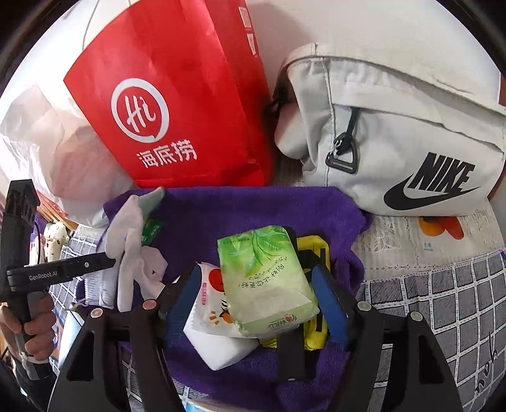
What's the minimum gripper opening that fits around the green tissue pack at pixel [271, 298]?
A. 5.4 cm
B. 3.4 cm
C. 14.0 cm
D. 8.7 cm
A
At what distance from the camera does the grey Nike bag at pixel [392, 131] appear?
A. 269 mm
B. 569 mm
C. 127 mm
C
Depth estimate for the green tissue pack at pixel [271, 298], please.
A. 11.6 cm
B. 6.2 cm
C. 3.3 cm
A
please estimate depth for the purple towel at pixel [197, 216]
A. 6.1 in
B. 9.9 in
B
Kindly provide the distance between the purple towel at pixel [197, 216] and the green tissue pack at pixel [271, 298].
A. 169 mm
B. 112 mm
A
